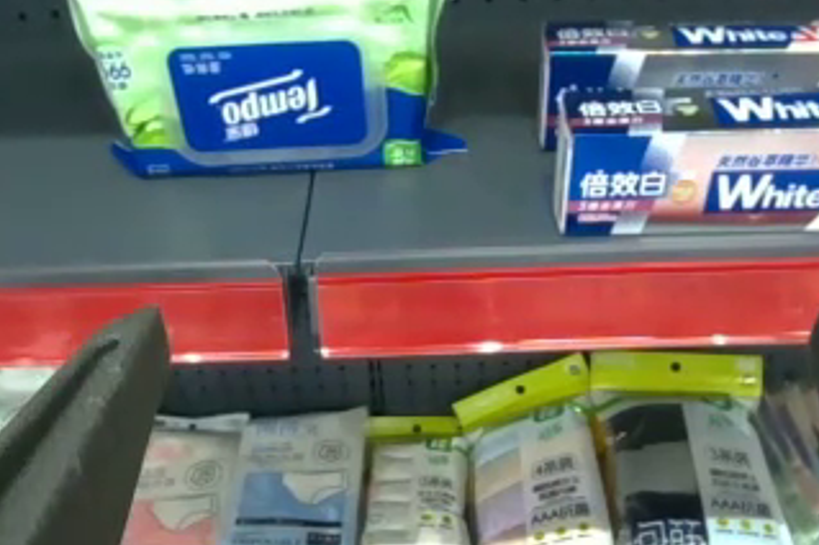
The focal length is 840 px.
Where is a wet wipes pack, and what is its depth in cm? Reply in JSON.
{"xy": [260, 57], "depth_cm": 40.2}
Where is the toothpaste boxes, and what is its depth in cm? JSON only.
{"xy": [781, 122], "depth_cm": 35.9}
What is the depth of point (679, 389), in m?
0.76
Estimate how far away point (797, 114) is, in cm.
36.3
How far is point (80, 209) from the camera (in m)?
0.43
